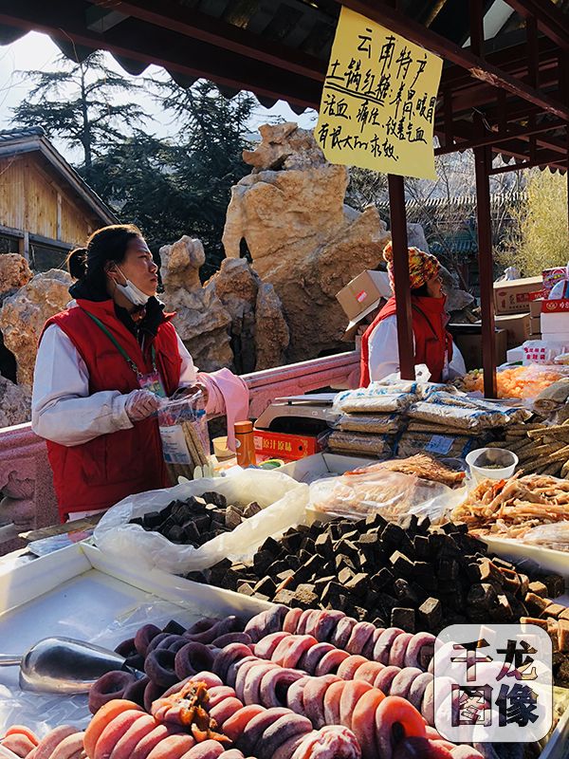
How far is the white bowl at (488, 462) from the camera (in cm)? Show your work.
Edges: (467, 465), (518, 460)
True size ≈ 19.3 cm
Size in pixels = sqrt((518 - 467)^2 + (465 - 460)^2) = 51 px
Focal length ≈ 590 px
Distance from the camera = focal length * true size / size in pixels = 590 * 19.3 / 51 = 223.3 cm
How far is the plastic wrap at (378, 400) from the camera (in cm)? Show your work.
Edges: (334, 400), (414, 400)
True size ≈ 36.3 cm
Size in pixels = 414 - 334 = 80 px
Distance from the camera = focal length * true size / size in pixels = 590 * 36.3 / 80 = 267.7 cm
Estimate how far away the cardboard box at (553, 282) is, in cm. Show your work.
Edges: (555, 267), (555, 299)
True size ≈ 24.0 cm
Size in pixels = 299 - 267 = 32 px
Distance from the camera = focal length * true size / size in pixels = 590 * 24.0 / 32 = 442.5 cm
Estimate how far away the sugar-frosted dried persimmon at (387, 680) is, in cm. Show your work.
Edges: (396, 666), (385, 694)
True size ≈ 5.4 cm
Size in pixels = sqrt((396 - 385)^2 + (694 - 666)^2) = 30 px
Distance from the camera = focal length * true size / size in pixels = 590 * 5.4 / 30 = 106.2 cm
